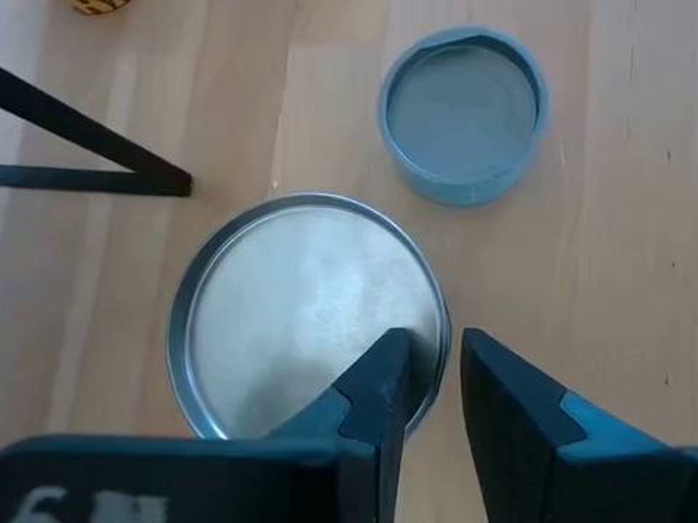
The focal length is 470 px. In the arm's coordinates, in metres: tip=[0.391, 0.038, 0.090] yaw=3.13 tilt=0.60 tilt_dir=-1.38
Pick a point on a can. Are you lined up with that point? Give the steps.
Can: pixel (311, 276)
Where the gripper would land if lowered vertically: (431, 347)
Offset right in the picture ~ -0.028 m
Offset up in the picture ~ 0.017 m
Picture right, in the arm's axes = (cos(yaw), sin(yaw)) = (cos(3.13), sin(3.13)) = (-1.000, 0.012)
Picture up, in the arm's axes = (-sin(yaw), cos(yaw)) = (-0.012, -1.000)
Move = offset right * picture right + offset up * picture up = -0.028 * (-1.000, 0.012) + 0.017 * (-0.012, -1.000) = (0.028, -0.017) m
New position = tip + move = (0.391, 0.038) + (0.028, -0.017) = (0.419, 0.021) m
Distance to move = sqrt(0.028**2 + (-0.017)**2) = 0.033 m
Lined up (within 0.02 m)? 0.033 >= 0.02, so no
